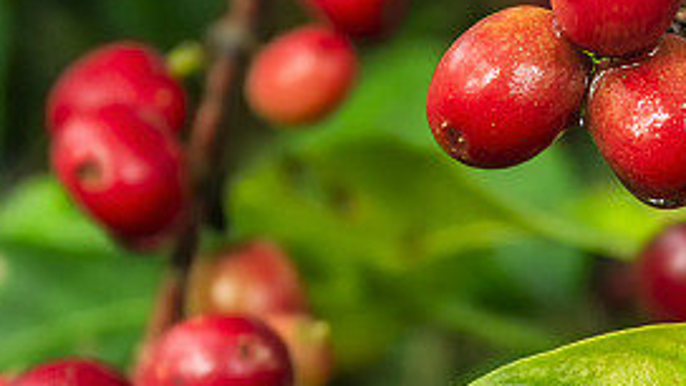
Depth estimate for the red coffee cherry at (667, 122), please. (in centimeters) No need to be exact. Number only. 23
